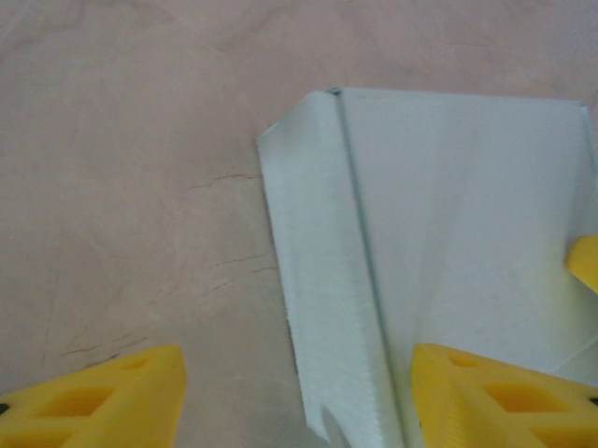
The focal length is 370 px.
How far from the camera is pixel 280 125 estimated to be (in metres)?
0.111

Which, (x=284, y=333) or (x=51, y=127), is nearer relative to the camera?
(x=51, y=127)

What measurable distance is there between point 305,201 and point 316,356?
4.8cm

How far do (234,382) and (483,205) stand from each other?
0.100m

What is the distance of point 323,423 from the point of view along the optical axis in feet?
0.371

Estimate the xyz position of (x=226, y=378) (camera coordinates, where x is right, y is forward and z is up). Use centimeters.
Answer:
(-2.1, 11.3, -4.7)

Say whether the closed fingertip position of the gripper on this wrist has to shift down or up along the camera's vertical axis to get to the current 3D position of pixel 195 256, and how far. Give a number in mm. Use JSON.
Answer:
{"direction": "up", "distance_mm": 26}

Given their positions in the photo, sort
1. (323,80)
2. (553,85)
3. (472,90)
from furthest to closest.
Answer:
(553,85) > (472,90) > (323,80)

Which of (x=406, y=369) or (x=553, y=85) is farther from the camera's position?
(x=553, y=85)

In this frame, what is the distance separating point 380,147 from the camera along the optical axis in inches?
3.96

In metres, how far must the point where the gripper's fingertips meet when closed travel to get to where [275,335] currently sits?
0.031

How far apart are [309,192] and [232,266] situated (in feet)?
0.118

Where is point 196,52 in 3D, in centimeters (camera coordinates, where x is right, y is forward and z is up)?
(-3.1, 11.8, 5.6)

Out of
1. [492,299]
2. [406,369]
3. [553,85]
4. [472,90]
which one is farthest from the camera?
[553,85]

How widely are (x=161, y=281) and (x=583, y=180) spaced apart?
17.8 centimetres

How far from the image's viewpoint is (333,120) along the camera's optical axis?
0.096 metres

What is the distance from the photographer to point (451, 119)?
117mm

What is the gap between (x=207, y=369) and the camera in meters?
0.110

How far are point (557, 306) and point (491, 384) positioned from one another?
9.2cm

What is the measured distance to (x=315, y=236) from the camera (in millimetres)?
104

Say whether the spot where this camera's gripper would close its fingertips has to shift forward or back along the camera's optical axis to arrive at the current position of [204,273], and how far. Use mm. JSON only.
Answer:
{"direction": "forward", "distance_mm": 20}

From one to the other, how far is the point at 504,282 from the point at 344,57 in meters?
0.106

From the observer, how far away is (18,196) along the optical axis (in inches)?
3.57

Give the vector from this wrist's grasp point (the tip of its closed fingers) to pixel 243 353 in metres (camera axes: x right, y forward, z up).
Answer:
(-0.017, 0.024, -0.006)

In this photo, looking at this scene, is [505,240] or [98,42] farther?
[505,240]

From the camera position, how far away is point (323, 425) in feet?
0.372

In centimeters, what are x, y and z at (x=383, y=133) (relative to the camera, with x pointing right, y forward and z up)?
(2.5, 10.1, 2.5)
